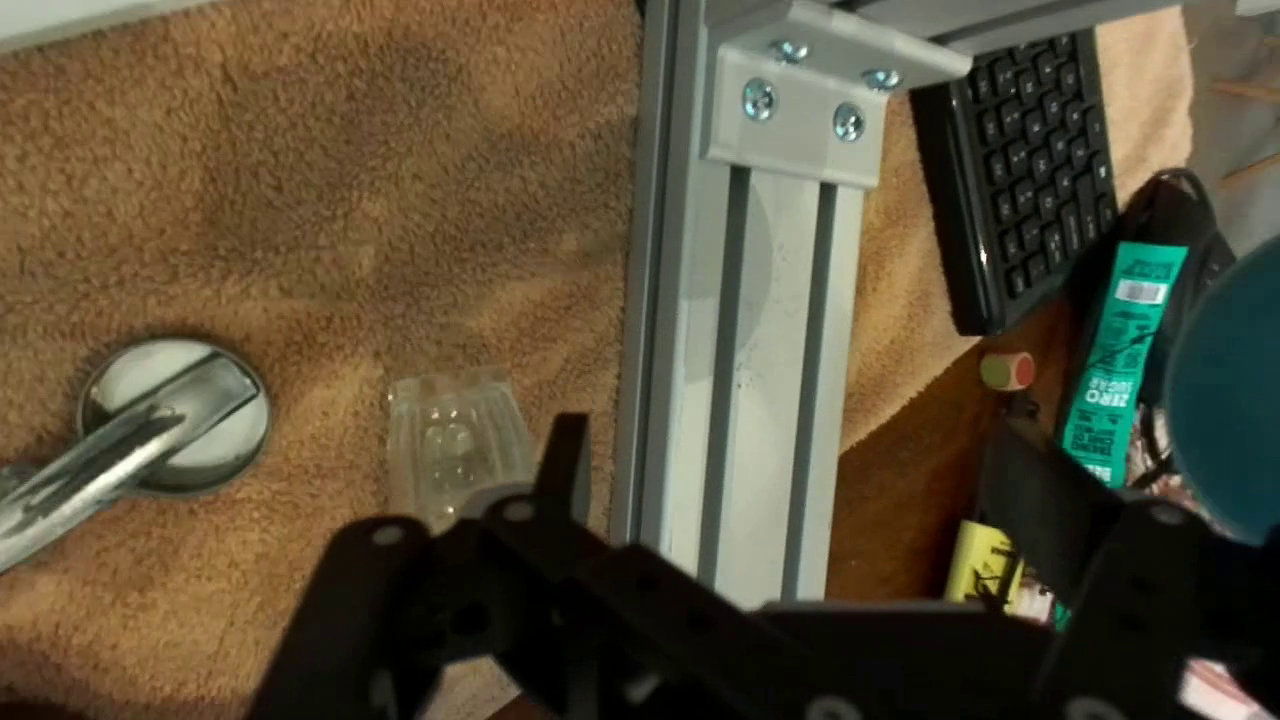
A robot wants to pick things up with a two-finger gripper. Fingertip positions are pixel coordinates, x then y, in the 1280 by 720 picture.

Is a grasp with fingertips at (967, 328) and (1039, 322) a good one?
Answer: No

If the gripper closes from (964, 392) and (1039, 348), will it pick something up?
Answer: Yes

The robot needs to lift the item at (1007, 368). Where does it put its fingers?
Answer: [[965, 376], [1037, 362]]

